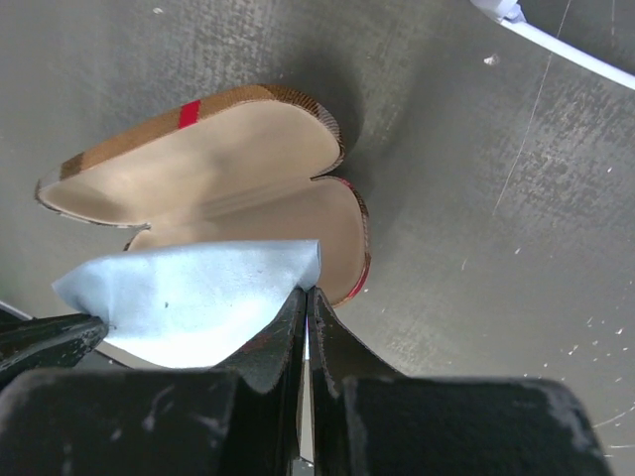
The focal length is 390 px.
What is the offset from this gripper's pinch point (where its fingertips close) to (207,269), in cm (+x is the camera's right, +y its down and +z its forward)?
(-4.0, -0.9, 0.6)

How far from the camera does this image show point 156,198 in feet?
0.71

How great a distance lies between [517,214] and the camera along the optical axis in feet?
0.56

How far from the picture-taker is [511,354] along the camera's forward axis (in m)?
0.21

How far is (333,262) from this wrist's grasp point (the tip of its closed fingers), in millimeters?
24

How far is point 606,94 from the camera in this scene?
0.14 metres

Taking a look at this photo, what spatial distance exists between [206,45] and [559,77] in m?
0.14

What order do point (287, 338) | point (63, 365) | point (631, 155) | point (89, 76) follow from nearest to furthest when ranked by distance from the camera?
point (287, 338) < point (631, 155) < point (63, 365) < point (89, 76)

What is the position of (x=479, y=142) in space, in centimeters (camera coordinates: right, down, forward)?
(6.7, -4.1, 16.0)

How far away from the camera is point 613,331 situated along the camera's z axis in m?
0.18

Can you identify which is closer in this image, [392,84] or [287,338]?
[287,338]

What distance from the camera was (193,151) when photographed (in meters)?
0.18

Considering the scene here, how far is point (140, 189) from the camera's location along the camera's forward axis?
211 mm

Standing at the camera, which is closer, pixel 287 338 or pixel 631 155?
pixel 287 338

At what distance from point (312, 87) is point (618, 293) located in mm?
165

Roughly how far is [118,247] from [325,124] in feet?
0.62

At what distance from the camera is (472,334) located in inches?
8.23

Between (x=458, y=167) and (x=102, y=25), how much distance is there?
18.0 centimetres

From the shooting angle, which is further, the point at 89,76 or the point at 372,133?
the point at 89,76

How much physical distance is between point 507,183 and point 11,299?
0.40 m

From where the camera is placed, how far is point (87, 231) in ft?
0.87

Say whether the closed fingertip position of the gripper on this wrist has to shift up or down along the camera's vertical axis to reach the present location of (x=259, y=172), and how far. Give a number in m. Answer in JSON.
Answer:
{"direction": "up", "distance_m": 0.054}

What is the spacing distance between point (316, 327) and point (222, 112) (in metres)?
0.08

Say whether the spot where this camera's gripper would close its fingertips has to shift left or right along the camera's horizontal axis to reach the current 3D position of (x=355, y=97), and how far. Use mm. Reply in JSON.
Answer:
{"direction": "right", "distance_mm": 20}

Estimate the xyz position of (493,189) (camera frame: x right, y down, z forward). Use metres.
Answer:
(0.076, -0.022, 0.168)

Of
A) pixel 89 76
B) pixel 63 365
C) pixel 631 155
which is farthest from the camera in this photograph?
pixel 89 76

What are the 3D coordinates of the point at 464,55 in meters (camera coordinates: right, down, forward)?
(0.056, -0.071, 0.146)
